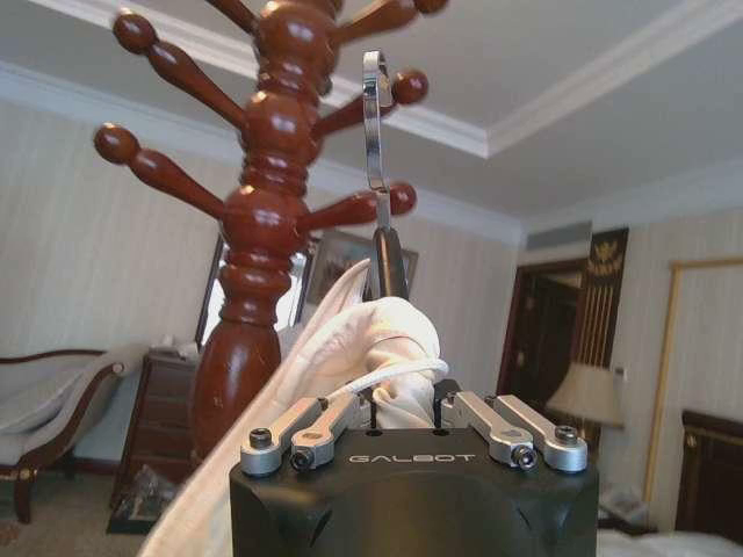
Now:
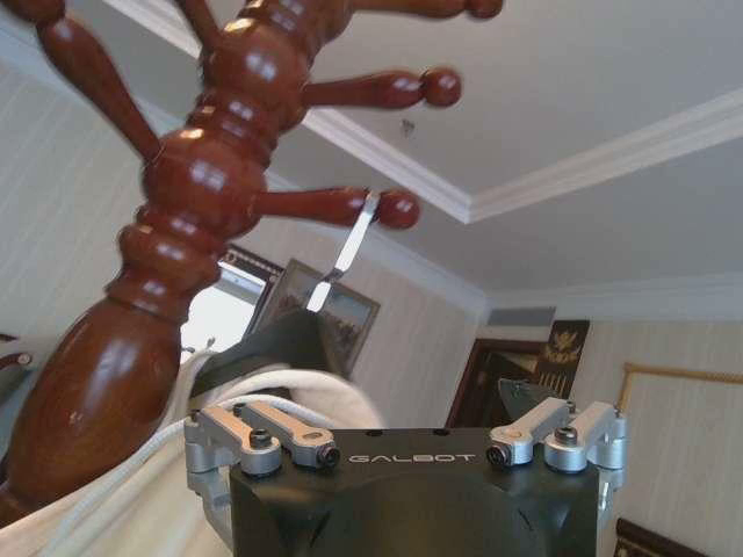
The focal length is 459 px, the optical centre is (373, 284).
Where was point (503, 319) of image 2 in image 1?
[541, 242]
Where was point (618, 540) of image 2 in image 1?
[685, 430]
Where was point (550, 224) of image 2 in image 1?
[571, 140]
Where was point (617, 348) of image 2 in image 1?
[659, 249]
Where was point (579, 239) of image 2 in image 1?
[603, 149]
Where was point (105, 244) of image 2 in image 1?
[154, 252]
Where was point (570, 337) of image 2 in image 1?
[611, 247]
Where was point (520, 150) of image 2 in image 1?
[526, 73]
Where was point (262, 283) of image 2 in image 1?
[304, 257]
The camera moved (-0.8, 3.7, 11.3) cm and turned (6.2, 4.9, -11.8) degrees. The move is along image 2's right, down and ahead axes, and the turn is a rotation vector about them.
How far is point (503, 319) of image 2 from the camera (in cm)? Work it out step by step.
Same point in image 1: (541, 242)
Lens distortion: small
Without the rotation = (541, 242) rotated by (-6.2, -4.9, 11.8) degrees = (498, 322)
Shift in x = 498 - 503 = -5 px, too small to triangulate
Depth: about 377.8 cm
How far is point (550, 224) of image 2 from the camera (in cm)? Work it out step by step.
Same point in image 1: (571, 140)
Lens distortion: small
Without the rotation = (571, 140) rotated by (-6.2, -4.9, 11.8) degrees = (541, 233)
Shift in x = 541 - 550 = -9 px, too small to triangulate
Depth: about 253.1 cm
